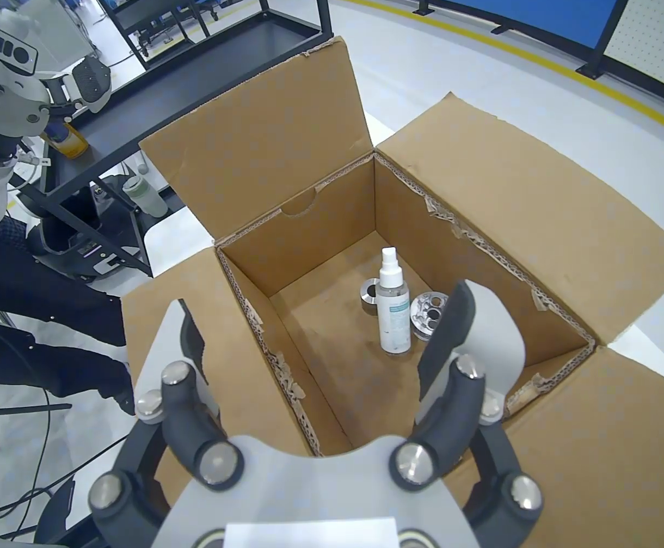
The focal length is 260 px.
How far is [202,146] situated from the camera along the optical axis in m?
0.251

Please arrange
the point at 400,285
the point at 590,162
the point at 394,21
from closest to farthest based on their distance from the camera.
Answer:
the point at 400,285
the point at 590,162
the point at 394,21

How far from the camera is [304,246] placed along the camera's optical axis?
0.386 meters

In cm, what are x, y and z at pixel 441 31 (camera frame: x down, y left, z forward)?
(-194.0, -88.2, 197.4)

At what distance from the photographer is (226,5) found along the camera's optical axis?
287.5 cm

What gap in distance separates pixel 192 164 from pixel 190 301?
138mm

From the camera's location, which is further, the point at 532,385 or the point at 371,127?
the point at 371,127

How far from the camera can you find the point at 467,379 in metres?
0.070

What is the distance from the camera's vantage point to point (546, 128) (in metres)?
1.378

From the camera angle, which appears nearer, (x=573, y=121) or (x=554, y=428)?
(x=554, y=428)

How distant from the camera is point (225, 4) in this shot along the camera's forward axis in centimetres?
287.0

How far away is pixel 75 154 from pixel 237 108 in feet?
2.019

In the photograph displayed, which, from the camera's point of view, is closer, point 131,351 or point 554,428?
point 554,428

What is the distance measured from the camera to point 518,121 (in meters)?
1.433

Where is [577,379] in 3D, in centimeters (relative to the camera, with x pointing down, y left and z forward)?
(7.9, -18.2, 18.6)

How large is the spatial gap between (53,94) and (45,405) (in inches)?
54.04

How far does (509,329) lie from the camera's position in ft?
0.257

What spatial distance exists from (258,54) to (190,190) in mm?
601

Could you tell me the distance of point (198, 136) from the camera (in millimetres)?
247

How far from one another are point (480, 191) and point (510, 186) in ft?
0.093

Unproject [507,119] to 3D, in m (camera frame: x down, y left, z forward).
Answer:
(-0.883, -1.012, 1.452)

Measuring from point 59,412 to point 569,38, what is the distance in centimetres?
349.1

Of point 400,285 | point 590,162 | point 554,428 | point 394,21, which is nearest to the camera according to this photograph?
point 554,428
